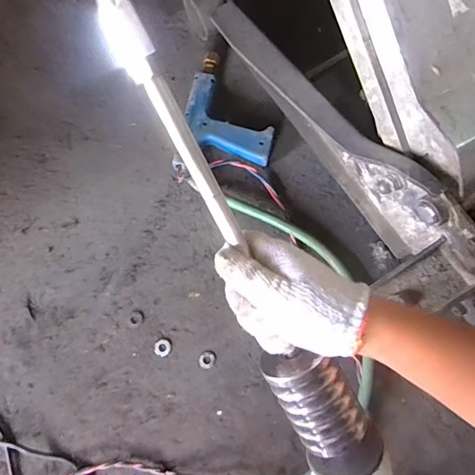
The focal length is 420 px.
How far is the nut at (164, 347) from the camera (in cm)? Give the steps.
Edges: (162, 338), (162, 357)
Physical size ≈ 2.9 cm
Apparent size = 357 - 338 = 19 px
Distance = focal length · physical size / apparent size = 420 · 2.9 / 19 = 64.1 cm
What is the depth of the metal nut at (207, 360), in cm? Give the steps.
Edges: (207, 350), (207, 369)
Physical size ≈ 2.8 cm
Apparent size = 369 - 350 = 19 px
Distance = focal length · physical size / apparent size = 420 · 2.8 / 19 = 61.9 cm
